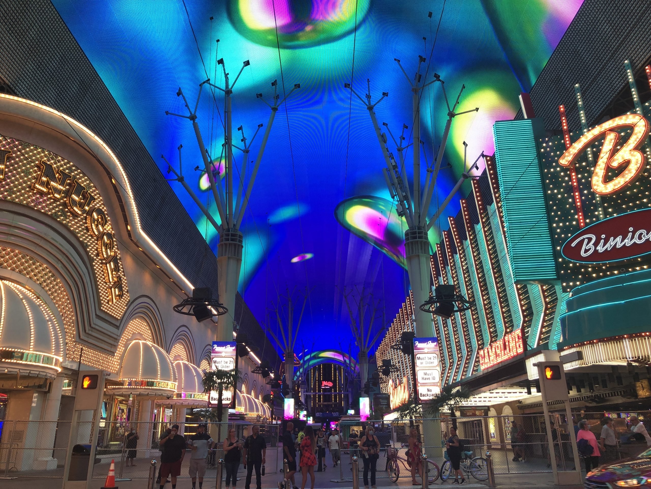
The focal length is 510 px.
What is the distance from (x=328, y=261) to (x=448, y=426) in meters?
28.8

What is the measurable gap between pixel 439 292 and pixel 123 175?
12.1m

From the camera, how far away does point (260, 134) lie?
29438mm

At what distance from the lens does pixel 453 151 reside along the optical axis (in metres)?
28.1

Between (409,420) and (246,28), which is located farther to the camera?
(246,28)

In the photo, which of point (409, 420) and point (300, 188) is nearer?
point (409, 420)

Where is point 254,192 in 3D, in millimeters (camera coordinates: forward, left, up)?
(36406, 5077, 3723)

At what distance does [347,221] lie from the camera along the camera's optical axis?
1738 inches

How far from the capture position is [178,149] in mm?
25797

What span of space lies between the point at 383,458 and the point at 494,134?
14.8 m

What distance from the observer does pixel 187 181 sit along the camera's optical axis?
28.7 metres

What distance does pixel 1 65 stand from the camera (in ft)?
42.0

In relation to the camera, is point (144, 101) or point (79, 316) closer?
point (79, 316)

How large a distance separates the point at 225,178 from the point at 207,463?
62.3 feet

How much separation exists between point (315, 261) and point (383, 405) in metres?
19.4

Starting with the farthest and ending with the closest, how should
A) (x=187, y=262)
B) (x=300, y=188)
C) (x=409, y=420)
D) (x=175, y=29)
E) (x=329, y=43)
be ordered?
(x=300, y=188) > (x=187, y=262) > (x=329, y=43) > (x=175, y=29) > (x=409, y=420)

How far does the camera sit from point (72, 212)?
1647cm

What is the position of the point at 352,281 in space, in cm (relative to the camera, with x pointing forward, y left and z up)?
(5969, -316, -439)

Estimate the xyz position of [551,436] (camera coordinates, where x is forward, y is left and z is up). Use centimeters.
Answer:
(1102, -493, -417)

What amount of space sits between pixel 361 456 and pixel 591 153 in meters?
12.5

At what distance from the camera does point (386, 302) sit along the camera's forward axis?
64250mm

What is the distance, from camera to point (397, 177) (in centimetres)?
2208

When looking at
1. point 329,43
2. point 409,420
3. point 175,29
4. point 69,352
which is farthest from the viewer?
point 329,43
